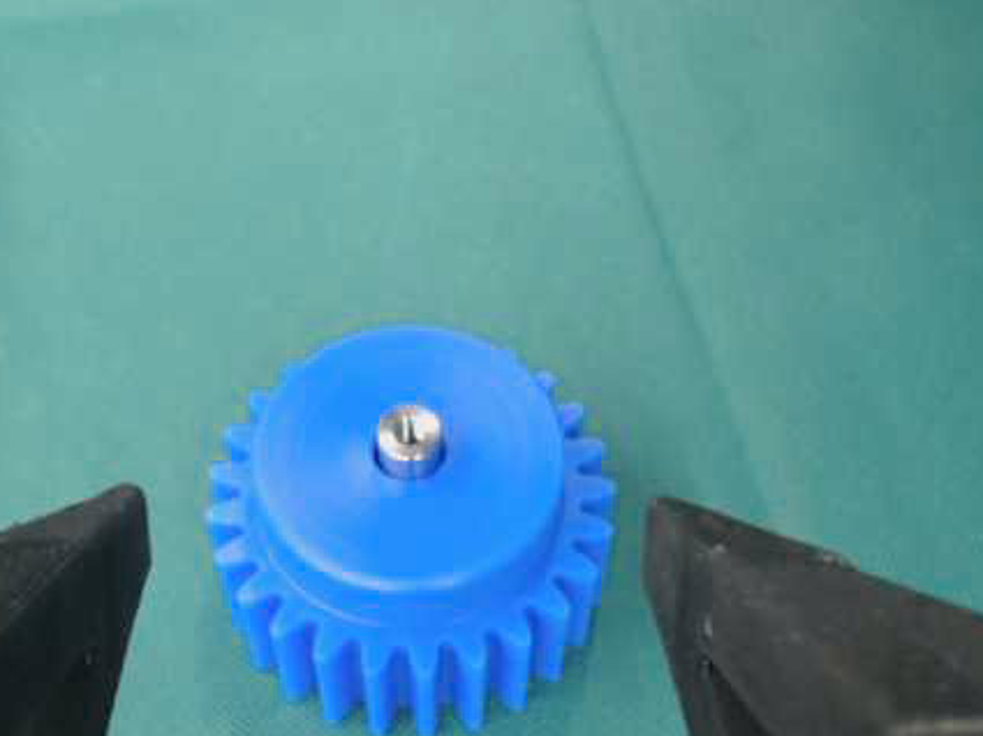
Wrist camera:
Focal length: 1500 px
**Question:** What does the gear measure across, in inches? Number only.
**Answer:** 3.1

